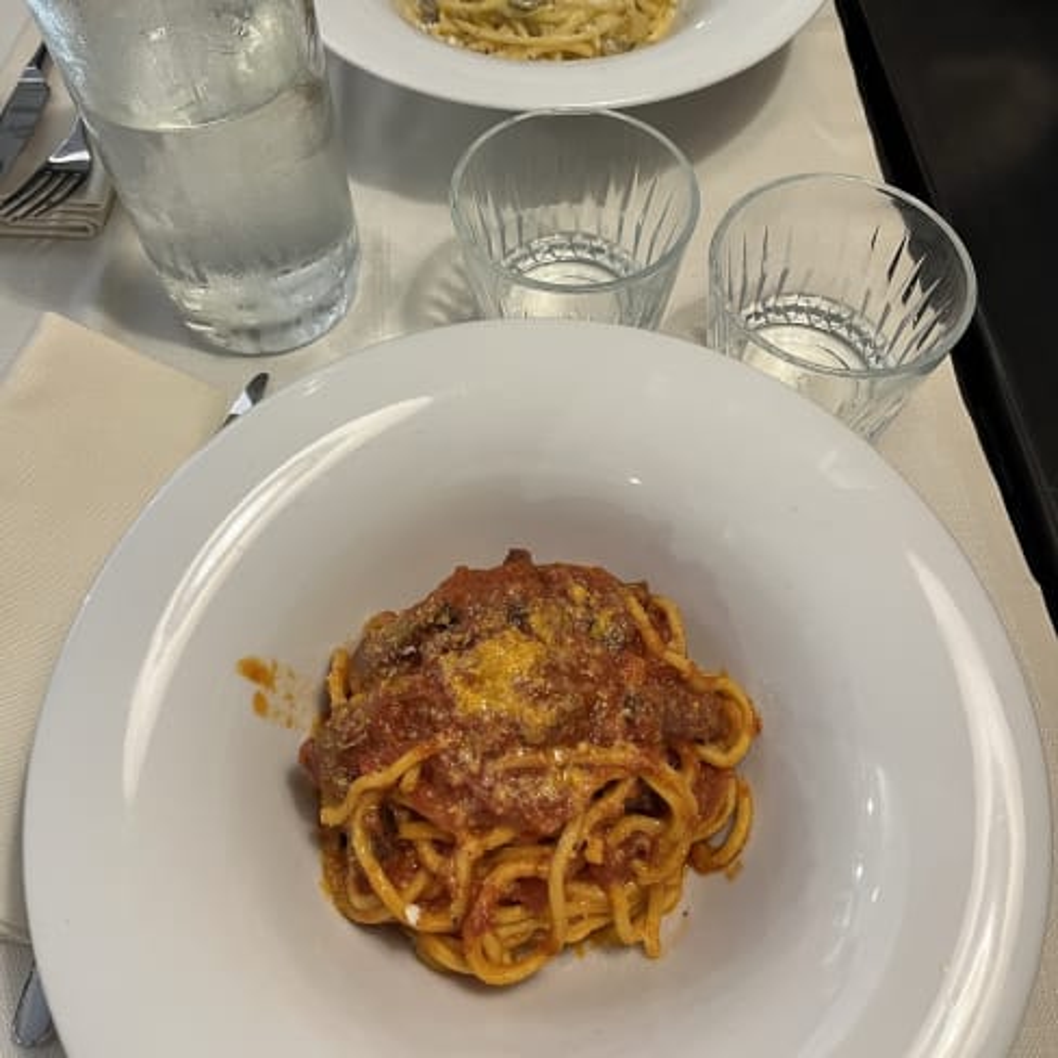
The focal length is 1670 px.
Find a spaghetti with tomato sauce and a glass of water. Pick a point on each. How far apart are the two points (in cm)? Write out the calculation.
Spaghetti with tomato sauce: at (527, 768), depth ~ 44.4 cm
Glass of water: at (840, 291), depth ~ 60.6 cm
Offset across the image ~ 18.8 cm
Depth offset = 60.6 - 44.4 = 16.2 cm
Total distance = sqrt(offset across the image**2 + depth offset**2) = sqrt(18.8**2 + 16.2**2) = 24.8 cm
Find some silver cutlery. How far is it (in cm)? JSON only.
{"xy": [31, 989], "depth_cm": 44.5}
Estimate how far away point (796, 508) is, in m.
0.453
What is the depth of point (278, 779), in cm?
45.5
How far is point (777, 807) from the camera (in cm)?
44.7
